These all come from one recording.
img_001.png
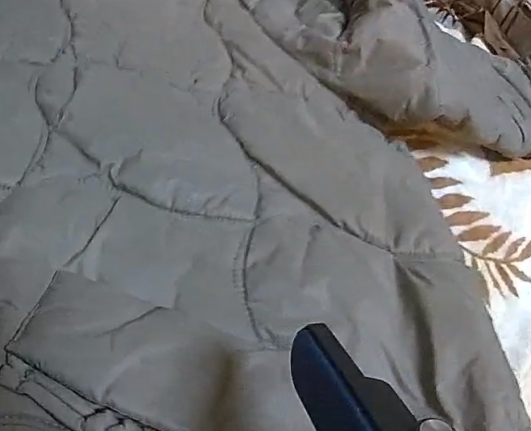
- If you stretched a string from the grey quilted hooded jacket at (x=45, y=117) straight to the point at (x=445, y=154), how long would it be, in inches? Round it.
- 11 in
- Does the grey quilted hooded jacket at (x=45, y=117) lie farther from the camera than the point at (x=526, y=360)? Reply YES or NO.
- NO
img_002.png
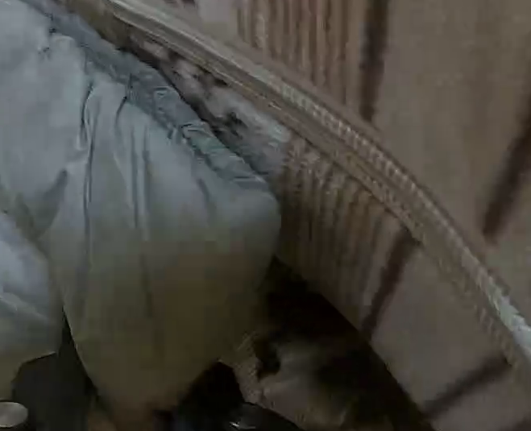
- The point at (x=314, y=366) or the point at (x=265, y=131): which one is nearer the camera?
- the point at (x=265, y=131)
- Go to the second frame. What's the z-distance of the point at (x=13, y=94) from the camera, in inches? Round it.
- 3 in
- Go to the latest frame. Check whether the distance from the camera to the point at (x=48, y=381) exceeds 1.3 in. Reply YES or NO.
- YES
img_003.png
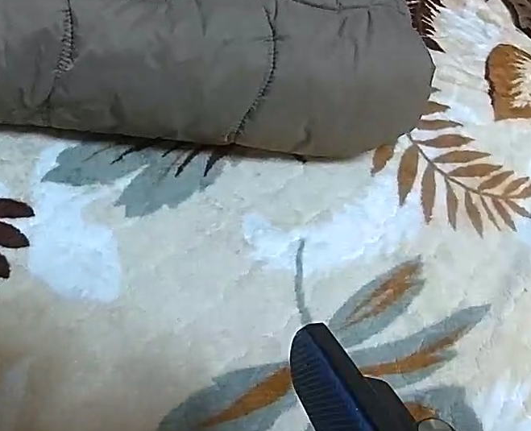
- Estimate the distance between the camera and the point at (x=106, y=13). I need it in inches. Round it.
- 8 in
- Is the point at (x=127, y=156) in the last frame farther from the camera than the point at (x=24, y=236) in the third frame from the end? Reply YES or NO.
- YES
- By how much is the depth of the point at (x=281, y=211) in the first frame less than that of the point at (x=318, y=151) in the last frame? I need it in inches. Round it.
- 3 in
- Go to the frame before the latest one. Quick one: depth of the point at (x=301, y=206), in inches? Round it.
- 3 in
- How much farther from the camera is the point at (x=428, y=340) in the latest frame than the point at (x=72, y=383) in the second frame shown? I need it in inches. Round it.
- 6 in
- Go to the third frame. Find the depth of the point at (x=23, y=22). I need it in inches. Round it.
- 8 in
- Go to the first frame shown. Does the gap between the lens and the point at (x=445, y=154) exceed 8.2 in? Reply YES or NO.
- YES
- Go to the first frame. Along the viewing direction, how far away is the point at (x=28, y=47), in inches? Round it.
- 9 in
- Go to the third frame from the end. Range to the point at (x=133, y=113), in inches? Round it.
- 9 in
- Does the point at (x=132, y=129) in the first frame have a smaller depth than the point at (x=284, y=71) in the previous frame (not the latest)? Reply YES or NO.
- NO
